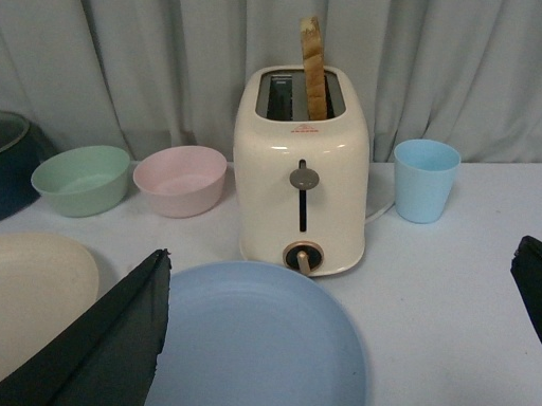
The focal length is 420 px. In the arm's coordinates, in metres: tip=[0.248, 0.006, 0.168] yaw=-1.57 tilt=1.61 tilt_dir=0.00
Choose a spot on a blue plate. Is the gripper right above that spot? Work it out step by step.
Blue plate: pixel (253, 336)
Spot straight below the gripper: below the image
Offset right in the image ~ -0.046 m
Offset up in the image ~ 0.176 m
Image right, in the arm's axes = (cos(yaw), sin(yaw)) = (cos(-1.57), sin(-1.57)) = (0.001, -1.000)
Image up, in the arm's axes = (-sin(yaw), cos(yaw)) = (1.000, 0.001)
Move = offset right * image right + offset up * image up = -0.046 * (0.001, -1.000) + 0.176 * (1.000, 0.001) = (0.176, 0.046) m
Goal = tip + move = (0.248, 0.006) + (0.176, 0.046) = (0.424, 0.052) m
Length of the move = sqrt(0.176**2 + 0.046**2) = 0.182 m
Lined up (within 0.02 m)? 0.182 >= 0.02, so no
